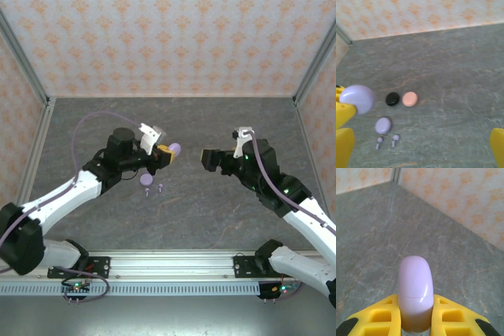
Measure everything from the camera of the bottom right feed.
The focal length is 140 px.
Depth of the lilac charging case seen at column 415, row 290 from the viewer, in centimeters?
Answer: 7.0 centimeters
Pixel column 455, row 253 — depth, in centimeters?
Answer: 49.2 centimeters
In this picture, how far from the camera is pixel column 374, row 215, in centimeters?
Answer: 48.4 centimeters
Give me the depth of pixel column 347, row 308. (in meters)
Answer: 0.272 meters
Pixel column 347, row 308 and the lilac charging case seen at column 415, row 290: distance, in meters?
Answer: 0.266 meters
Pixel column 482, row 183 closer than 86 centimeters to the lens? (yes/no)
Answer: yes
